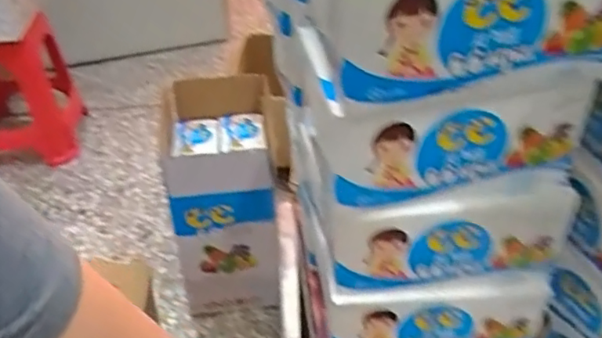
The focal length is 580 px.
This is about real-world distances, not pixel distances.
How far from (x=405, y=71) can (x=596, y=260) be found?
19.9 centimetres

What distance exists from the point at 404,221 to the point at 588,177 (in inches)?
4.66

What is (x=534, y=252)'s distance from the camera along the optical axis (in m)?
0.35

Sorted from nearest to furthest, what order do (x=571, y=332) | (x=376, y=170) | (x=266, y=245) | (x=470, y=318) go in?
1. (x=376, y=170)
2. (x=470, y=318)
3. (x=571, y=332)
4. (x=266, y=245)

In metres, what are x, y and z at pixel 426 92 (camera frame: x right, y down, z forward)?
(0.060, -0.037, 0.276)

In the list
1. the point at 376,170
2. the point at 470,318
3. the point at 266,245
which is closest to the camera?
the point at 376,170

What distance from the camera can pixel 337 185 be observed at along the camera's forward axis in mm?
314

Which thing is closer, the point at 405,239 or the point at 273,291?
the point at 405,239

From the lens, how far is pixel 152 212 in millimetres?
1600

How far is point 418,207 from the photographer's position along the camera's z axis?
1.076ft

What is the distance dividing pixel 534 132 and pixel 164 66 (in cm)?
197.9

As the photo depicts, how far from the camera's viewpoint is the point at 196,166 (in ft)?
3.64

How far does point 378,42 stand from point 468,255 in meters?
0.16

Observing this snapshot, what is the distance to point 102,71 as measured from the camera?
2.27 meters

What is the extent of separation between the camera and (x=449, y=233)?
1.103 ft

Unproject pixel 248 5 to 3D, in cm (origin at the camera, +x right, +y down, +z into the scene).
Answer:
(-22.7, -70.4, 247.3)

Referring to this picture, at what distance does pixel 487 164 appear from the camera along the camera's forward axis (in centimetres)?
31.4

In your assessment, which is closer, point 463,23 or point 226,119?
point 463,23

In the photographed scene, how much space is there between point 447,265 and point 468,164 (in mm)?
73

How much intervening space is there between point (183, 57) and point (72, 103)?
0.46 metres

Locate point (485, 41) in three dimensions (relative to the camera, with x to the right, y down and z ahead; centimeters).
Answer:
(8.3, -5.8, 26.0)

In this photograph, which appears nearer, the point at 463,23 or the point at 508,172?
the point at 463,23

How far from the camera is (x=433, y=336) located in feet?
1.27
